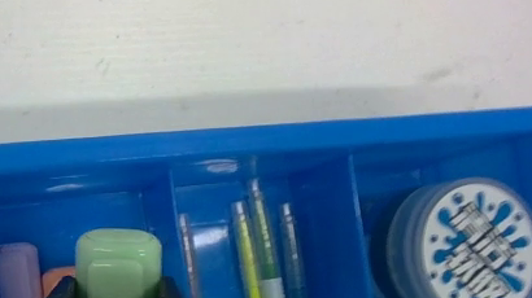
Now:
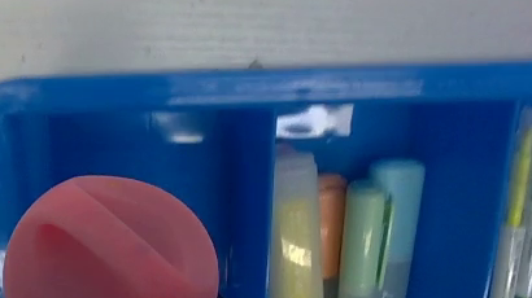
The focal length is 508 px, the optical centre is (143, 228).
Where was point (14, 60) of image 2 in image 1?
out of view
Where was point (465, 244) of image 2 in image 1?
out of view
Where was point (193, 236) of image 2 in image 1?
moved
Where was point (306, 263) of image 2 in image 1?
out of view
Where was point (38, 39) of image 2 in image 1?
out of view
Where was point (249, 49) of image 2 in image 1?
out of view
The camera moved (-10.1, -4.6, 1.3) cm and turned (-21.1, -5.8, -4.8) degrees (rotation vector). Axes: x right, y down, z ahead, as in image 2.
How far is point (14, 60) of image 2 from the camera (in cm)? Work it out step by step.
Same point in image 1: out of view, so can't triangulate
Depth by eye ~ 21.1 cm
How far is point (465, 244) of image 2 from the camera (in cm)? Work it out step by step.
Same point in image 1: out of view, so can't triangulate
Depth by eye ~ 21.3 cm
